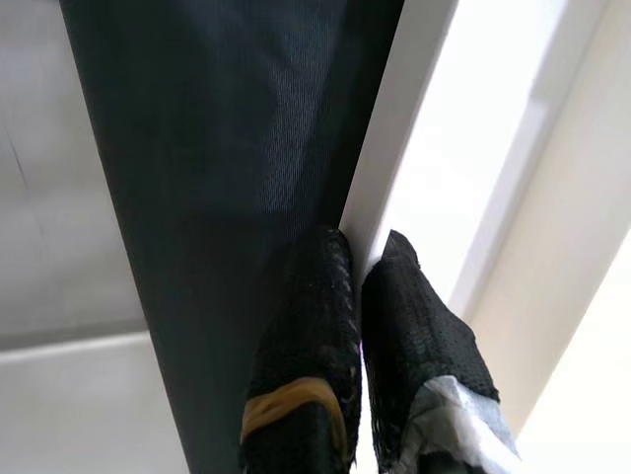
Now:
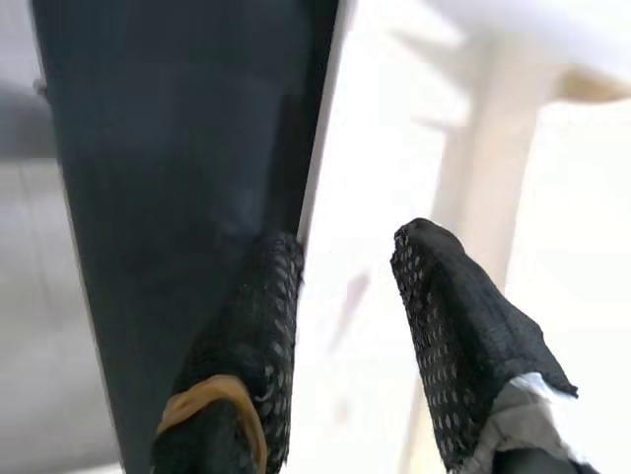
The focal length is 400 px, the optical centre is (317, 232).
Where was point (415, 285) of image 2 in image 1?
on the gripper
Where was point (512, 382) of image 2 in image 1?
on the gripper
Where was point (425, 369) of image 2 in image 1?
on the gripper
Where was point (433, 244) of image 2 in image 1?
on the gripper
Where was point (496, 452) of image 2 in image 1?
on the gripper
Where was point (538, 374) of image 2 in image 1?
on the gripper
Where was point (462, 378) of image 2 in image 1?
on the gripper
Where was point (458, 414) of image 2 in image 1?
on the gripper
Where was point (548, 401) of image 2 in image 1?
on the gripper
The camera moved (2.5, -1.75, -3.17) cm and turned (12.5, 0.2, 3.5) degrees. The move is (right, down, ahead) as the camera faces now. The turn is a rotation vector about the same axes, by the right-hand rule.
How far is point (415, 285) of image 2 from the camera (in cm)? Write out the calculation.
Match in image 1: it moves with the camera, so can't triangulate
Depth by eye ≈ 8.3 cm
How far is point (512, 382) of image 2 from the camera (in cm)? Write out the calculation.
Match in image 1: it moves with the camera, so can't triangulate
Depth by eye ≈ 5.5 cm
